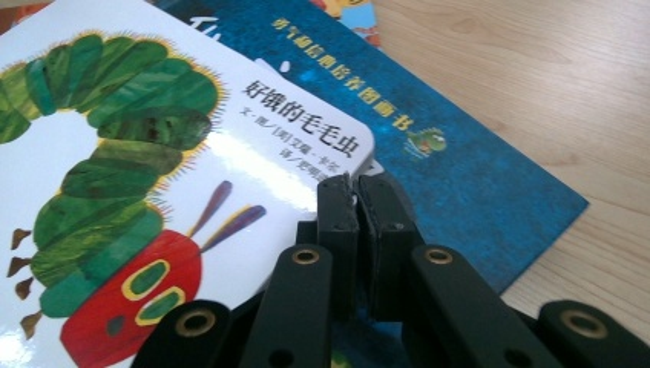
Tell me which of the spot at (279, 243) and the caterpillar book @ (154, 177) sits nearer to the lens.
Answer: The spot at (279, 243).
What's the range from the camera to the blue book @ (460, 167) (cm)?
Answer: 12.0 cm.
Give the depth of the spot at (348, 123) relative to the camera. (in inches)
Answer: 4.2 in.
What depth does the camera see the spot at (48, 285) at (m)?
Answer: 0.101 m.
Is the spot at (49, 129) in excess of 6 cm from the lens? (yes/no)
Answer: Yes.
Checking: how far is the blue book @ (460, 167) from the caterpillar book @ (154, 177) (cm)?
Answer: 10.9 cm.
